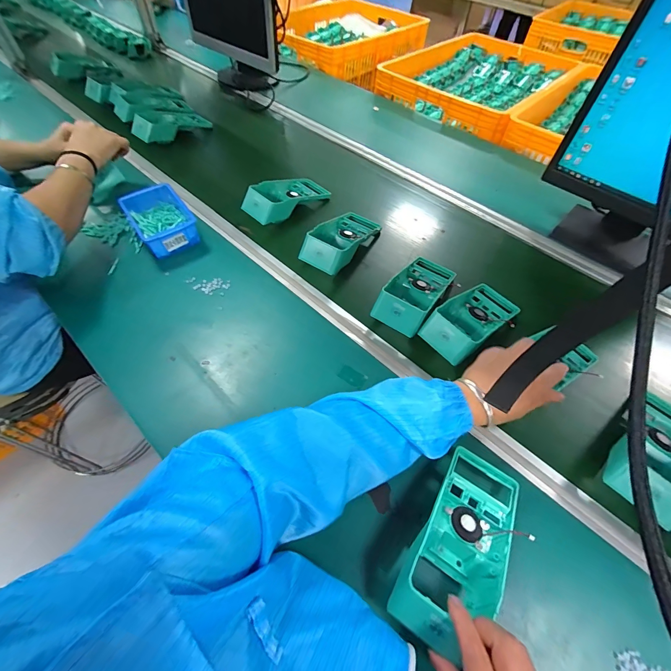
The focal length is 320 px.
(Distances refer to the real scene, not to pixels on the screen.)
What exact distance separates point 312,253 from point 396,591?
19.23 inches

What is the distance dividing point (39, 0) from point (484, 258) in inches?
90.91

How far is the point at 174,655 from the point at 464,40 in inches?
71.78

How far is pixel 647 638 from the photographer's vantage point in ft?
1.080

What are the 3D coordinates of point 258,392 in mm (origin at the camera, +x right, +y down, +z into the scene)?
(-109, 81, 462)

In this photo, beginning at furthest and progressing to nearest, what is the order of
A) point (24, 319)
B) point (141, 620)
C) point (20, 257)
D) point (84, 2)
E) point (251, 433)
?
point (84, 2), point (24, 319), point (20, 257), point (251, 433), point (141, 620)

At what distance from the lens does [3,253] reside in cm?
43.6

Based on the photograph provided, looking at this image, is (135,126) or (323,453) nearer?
(323,453)

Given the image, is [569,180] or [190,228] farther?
[569,180]

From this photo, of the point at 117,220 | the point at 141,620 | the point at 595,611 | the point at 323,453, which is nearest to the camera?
the point at 141,620

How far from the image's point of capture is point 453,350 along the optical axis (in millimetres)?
477

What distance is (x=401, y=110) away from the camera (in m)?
1.051

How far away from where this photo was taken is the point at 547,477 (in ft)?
1.373

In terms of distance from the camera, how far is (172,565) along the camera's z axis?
19.1cm

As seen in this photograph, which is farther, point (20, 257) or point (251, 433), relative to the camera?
point (20, 257)

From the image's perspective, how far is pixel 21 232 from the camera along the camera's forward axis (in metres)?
0.436

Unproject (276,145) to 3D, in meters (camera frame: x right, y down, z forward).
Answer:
(-0.186, -0.599, 1.024)

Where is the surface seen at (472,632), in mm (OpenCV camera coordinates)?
(110, 239, 261)

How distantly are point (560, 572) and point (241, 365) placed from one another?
0.459 m

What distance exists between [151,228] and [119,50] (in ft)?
3.625

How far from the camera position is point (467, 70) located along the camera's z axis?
4.174 ft

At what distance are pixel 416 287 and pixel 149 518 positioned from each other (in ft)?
1.589

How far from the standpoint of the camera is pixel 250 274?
58.5cm
